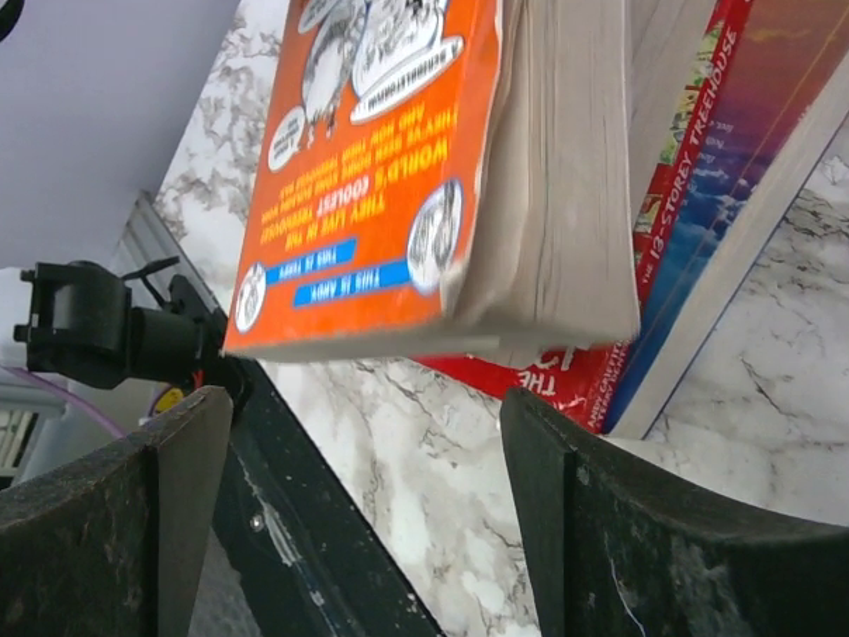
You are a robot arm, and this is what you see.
Laterally, the red book at pixel <572, 377> lies away from the gripper tips by 80 mm to the right.
Along the tool axis, the red book at pixel <572, 377> sits beyond the tool tip by 56 mm.
